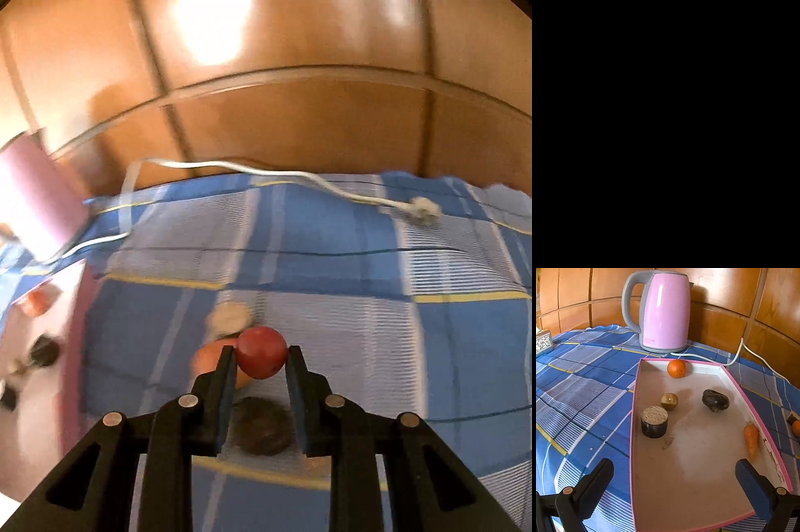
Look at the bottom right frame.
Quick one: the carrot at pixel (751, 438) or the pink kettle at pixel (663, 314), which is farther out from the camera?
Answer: That would be the pink kettle.
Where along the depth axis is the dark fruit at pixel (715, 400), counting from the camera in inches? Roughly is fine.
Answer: It's about 9 inches away.
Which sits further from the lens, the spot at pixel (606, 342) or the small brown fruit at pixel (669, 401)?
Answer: The spot at pixel (606, 342) is farther.
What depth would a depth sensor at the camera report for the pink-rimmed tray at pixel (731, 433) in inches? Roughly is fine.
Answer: I'd say 8 inches.
